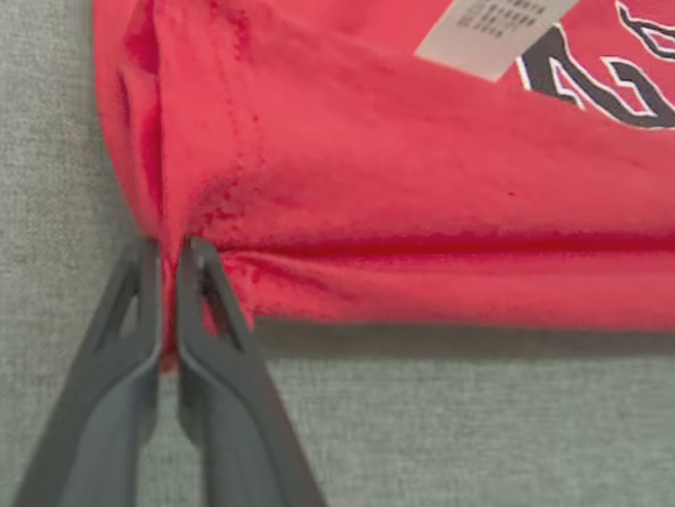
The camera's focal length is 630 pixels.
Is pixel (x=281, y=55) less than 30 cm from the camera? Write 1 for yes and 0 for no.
1
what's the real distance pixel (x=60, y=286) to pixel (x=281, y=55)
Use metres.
0.08 m.
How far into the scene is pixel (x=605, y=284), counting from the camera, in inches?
7 in.
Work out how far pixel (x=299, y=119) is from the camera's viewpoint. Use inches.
6 in.
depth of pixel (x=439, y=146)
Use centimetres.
17 cm.
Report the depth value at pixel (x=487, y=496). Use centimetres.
15 cm.
